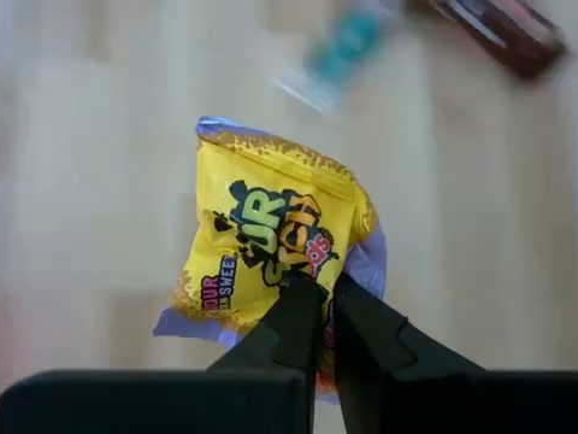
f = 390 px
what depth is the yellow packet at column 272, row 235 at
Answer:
about 4.0in
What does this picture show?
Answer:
A dark gripper is at a yellow and purple Sour Patch Kids packet above a pale wooden surface, with a teal wrapped item and a brown packet blurred in the background.
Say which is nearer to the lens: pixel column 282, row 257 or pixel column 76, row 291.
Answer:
pixel column 282, row 257
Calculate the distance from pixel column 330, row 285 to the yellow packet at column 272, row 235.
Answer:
about 0.8in
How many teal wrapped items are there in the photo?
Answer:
Just one.
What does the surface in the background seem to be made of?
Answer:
It seems to be made of light-coloured wood.
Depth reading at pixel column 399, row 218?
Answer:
about 8.1in
